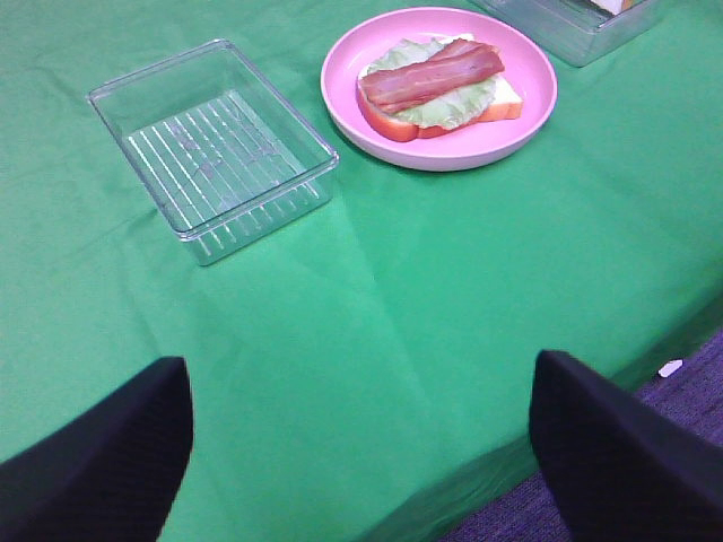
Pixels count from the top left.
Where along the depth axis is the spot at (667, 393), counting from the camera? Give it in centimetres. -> I'd estimate 109.1 centimetres.
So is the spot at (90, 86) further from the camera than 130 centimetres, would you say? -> No
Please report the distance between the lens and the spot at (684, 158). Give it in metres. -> 0.483 metres from the camera.
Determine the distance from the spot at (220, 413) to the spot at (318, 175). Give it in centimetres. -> They're about 18.1 centimetres apart.
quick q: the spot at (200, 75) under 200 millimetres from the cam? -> No
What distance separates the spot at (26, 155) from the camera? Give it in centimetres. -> I'd estimate 49.7 centimetres.
